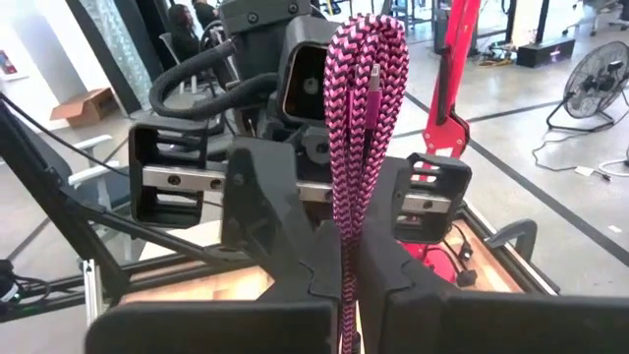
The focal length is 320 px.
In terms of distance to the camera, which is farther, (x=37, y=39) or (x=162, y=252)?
(x=37, y=39)

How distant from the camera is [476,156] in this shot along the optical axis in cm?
243.6

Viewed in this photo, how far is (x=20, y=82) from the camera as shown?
448.8 centimetres

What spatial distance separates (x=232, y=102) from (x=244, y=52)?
0.151 ft

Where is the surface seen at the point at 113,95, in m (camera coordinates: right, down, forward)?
(-3.149, -1.319, 5.027)

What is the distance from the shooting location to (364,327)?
0.267 feet

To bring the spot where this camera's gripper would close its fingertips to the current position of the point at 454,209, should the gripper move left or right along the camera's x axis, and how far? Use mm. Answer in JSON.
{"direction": "right", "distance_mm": 77}

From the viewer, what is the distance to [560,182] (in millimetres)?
1998

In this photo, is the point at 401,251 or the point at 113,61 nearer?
the point at 401,251

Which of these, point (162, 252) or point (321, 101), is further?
point (162, 252)

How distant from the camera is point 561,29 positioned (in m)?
4.273

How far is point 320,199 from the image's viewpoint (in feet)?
0.585

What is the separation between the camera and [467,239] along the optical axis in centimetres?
61.4

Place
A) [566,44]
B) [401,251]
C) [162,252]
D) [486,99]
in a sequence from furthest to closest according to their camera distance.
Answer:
1. [566,44]
2. [486,99]
3. [162,252]
4. [401,251]

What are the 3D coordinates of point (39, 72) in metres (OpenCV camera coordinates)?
(-3.861, -1.514, 4.485)

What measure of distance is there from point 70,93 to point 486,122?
579.5 cm

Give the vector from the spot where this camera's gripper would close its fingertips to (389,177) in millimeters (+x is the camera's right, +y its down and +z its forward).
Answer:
(28, -19, 47)

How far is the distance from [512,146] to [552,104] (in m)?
0.937

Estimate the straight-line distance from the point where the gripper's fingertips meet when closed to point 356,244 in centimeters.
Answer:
1.9

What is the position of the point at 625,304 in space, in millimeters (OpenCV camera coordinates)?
(35, 14, 36)

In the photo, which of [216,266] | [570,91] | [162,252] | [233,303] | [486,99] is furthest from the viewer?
[486,99]

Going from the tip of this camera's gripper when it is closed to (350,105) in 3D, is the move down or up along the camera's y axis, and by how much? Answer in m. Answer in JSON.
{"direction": "up", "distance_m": 0.039}

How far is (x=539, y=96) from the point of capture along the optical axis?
10.270 feet

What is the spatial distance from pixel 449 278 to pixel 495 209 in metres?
1.635

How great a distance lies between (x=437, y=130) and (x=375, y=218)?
0.287 meters

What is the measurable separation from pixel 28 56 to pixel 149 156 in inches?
232.45

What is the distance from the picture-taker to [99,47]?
426.8 cm
